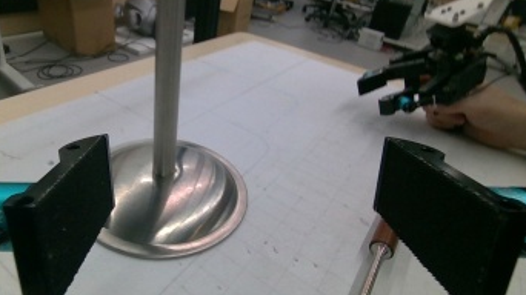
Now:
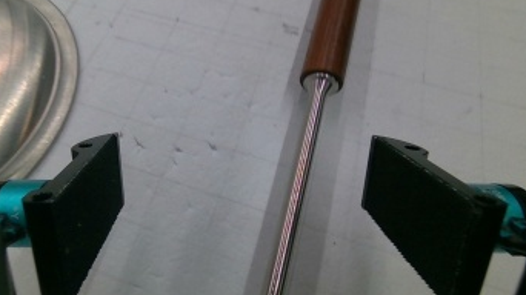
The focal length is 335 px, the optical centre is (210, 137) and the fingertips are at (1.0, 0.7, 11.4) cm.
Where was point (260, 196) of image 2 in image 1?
out of view
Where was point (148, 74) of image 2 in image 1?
[283, 218]
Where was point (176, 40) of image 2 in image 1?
[299, 207]
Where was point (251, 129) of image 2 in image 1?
[338, 264]
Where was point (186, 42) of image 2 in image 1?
[305, 209]
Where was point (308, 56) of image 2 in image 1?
[375, 234]
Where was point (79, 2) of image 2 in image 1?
[249, 172]
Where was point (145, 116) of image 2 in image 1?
[280, 238]
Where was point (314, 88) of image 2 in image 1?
[377, 250]
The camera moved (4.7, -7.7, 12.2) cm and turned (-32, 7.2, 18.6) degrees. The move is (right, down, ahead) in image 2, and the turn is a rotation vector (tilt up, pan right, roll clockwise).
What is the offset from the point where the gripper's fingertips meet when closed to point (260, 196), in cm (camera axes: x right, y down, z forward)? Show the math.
Same point in image 1: out of view, so can't triangulate
Estimated depth: about 12.9 cm
Right of the camera = (x - centre x) * depth / focal length = (260 - 210) * 12.9 / 335 = 1.9 cm
Down from the camera = (y - centre y) * depth / focal length = (196 - 137) * 12.9 / 335 = 2.3 cm
Offset = (right, down, depth) - fingertips = (1.9, 2.3, 12.9) - (1.0, 0.7, 11.4) = (0.9, 1.6, 1.5) cm
If I closed now, would that point be between the fingertips? no
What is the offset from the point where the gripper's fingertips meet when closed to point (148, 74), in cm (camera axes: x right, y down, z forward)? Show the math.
Same point in image 1: (283, 218)
Lens distortion: small
Without the rotation = (283, 218) rotated by (32, -7.2, -18.6) degrees = (232, 7)
Shift in x = 232 - 148 = 84 px
Pixels from centre = 232 - 210 = 22 px
Depth = (focal length * move right - pixels from centre * move ahead) / shift = (335 * 4.7 - 22 * 12.2) / 84 = (1574.5 - 268.4) / 84 = 1306.1 / 84 = 15.5 cm
Right of the camera = (x - centre x) * depth / focal length = (148 - 210) * 15.5 / 335 = -2.9 cm
Down from the camera = (y - centre y) * depth / focal length = (74 - 137) * 15.5 / 335 = -2.9 cm
Offset = (right, down, depth) - fingertips = (-2.9, -2.9, 15.5) - (1.0, 0.7, 11.4) = (-3.9, -3.6, 4.1) cm
If I closed now, would that point be between the fingertips? no
